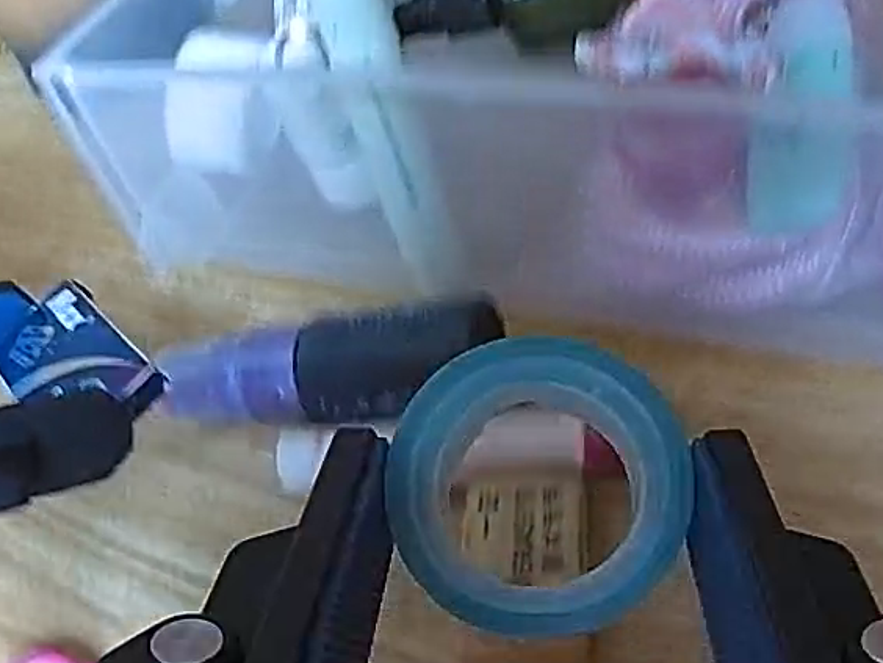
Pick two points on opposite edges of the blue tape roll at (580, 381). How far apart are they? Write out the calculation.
Physical size ≈ 3.8 cm
Edge pixels: (539, 337), (539, 637)
Size in pixels = 637 - 337 = 300 px
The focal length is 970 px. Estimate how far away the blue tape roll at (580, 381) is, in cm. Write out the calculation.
Depth = focal length · physical size / size in pixels = 970 · 3.8 / 300 = 12.3 cm
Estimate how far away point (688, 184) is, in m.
0.18
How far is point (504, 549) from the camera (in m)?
0.18
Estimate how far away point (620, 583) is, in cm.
11.1
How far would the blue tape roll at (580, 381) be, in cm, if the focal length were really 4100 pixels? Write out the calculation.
Depth = focal length · physical size / size in pixels = 4100 · 3.8 / 300 = 51.9 cm
